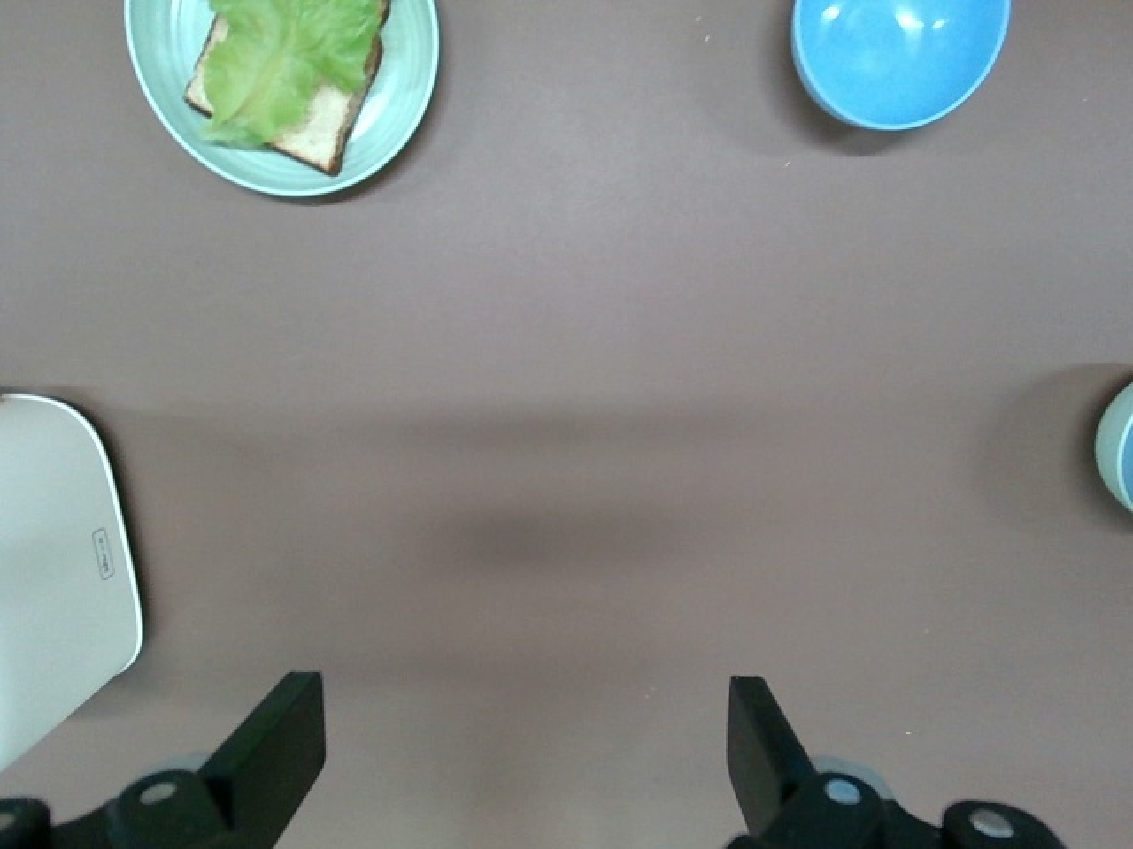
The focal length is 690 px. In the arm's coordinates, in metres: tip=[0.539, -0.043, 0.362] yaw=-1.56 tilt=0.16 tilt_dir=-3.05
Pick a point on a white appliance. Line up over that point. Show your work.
White appliance: pixel (68, 588)
Going straight down, the gripper lands at: (551, 394)
Error right in the picture: about -0.328 m
Error up in the picture: about -0.109 m
Picture right, in the arm's axes = (cos(yaw), sin(yaw)) = (cos(-1.56), sin(-1.56)) = (0.011, -1.000)
Picture up, in the arm's axes = (-sin(yaw), cos(yaw)) = (1.000, 0.011)
Move = error right * picture right + error up * picture up = -0.328 * (0.011, -1.000) + (-0.109) * (1.000, 0.011) = (-0.113, 0.327) m
Target = tip + move = (0.539, -0.043) + (-0.113, 0.327) = (0.426, 0.284) m
Length of the move = sqrt((-0.113)^2 + 0.327^2) = 0.346 m
Already lined up (within 0.02 m)? 0.346 >= 0.02, so no
